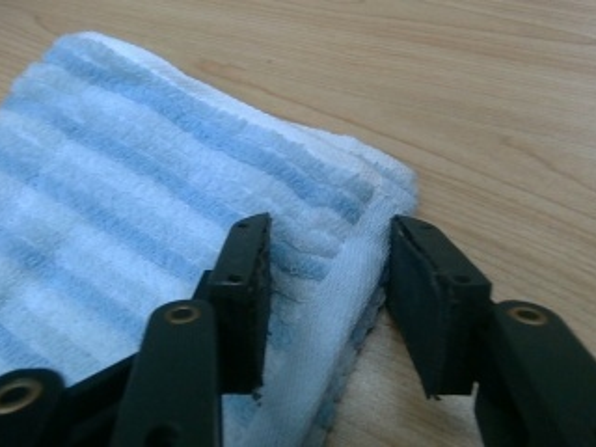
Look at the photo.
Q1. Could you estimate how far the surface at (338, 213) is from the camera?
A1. about 9.0 centimetres

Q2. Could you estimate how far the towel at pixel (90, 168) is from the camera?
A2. about 11.3 centimetres

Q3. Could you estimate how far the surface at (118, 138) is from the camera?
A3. about 11.5 centimetres

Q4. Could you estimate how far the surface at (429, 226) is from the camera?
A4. about 8.7 centimetres

